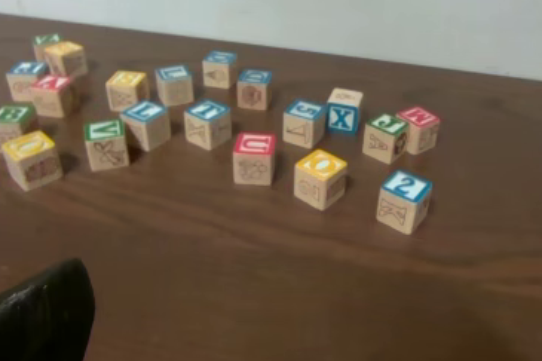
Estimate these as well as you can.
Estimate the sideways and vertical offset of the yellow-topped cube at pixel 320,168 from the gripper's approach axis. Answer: Left by 0.006 metres and down by 0.111 metres.
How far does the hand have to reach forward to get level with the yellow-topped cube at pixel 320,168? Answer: 0.244 metres.
